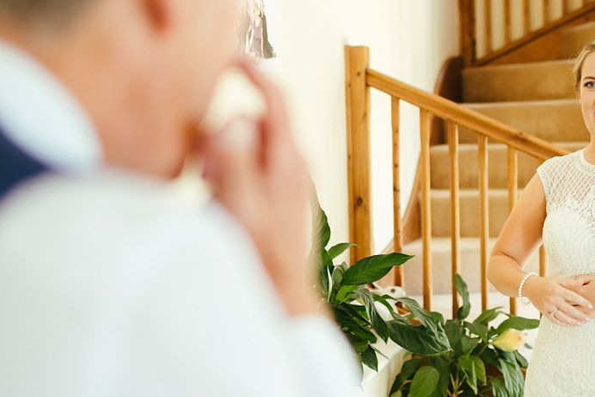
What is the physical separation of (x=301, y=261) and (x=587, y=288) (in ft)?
6.28

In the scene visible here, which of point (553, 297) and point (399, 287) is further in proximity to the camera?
point (399, 287)

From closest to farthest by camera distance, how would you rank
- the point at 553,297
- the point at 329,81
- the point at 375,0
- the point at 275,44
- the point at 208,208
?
1. the point at 208,208
2. the point at 553,297
3. the point at 275,44
4. the point at 329,81
5. the point at 375,0

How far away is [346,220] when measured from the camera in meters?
3.59

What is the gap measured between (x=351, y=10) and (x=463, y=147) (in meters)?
1.60

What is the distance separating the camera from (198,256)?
362mm

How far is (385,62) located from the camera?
4.43 m

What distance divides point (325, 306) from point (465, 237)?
2194 millimetres

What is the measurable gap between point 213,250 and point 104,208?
5cm

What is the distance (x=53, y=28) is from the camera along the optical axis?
0.42m

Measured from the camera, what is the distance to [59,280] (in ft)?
1.13

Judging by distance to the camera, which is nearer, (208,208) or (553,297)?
(208,208)

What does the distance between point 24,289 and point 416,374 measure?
9.08 feet

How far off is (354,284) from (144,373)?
2425mm

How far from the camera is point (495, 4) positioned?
246 inches

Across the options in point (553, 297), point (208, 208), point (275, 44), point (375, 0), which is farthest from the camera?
point (375, 0)

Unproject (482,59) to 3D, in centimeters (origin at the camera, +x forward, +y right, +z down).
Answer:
(618, 131, -98)

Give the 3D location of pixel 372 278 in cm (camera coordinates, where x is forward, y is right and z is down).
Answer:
(277, 24, 26)

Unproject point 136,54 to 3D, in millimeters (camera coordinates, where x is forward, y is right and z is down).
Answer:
(432, -79, -71)

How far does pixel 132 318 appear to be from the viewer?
345mm

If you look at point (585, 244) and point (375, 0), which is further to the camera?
point (375, 0)

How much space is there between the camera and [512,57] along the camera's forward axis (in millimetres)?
6133

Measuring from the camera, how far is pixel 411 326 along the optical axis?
113 inches
